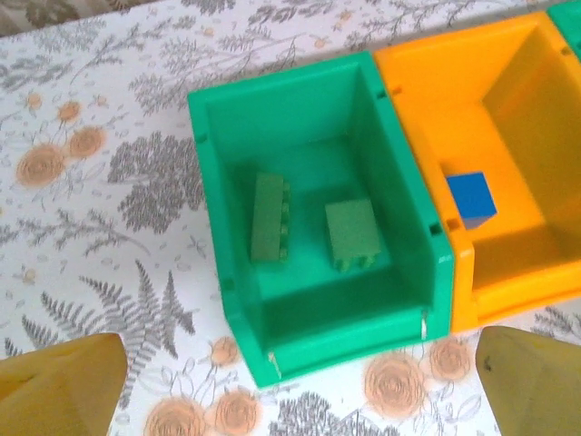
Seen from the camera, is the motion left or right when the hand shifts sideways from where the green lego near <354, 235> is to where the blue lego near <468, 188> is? right
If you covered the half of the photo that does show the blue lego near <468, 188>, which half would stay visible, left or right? left
